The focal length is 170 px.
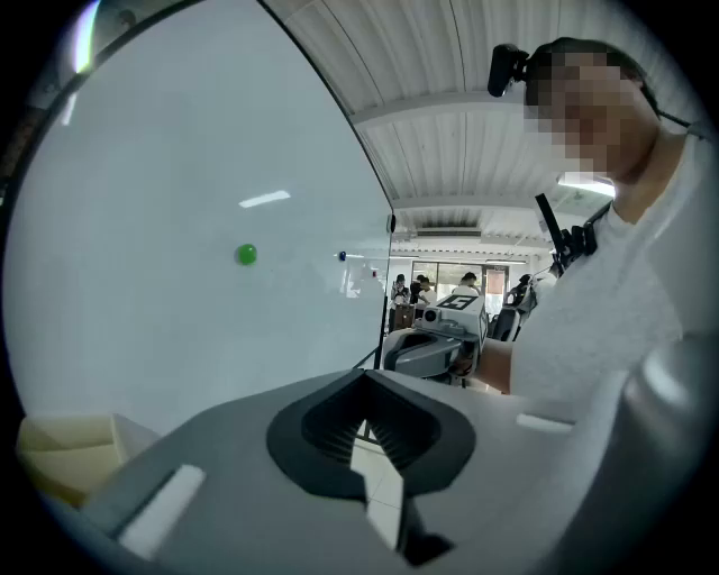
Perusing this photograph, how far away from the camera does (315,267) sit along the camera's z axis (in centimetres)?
39.3

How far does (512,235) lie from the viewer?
13.281ft

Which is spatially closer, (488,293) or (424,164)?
(424,164)

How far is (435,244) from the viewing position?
519.1 centimetres

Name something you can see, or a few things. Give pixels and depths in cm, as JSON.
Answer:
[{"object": "green magnet", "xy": [247, 256], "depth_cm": 22.9}]

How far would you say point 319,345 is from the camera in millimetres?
429

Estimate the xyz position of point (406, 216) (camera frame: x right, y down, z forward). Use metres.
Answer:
(1.203, -1.910, 4.316)

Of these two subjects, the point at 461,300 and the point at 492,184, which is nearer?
the point at 461,300

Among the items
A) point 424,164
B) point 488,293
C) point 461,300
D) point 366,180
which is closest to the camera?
point 461,300

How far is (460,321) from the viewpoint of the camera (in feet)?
0.702

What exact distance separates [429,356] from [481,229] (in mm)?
5681

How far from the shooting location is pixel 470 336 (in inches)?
7.66

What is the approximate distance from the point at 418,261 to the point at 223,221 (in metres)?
5.875

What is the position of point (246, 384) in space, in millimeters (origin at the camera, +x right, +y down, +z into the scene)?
(-191, 163, 227)

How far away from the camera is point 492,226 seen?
3910 mm

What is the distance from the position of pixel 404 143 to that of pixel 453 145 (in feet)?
2.301

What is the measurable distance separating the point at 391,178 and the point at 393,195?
608 mm

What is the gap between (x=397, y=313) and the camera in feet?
9.185
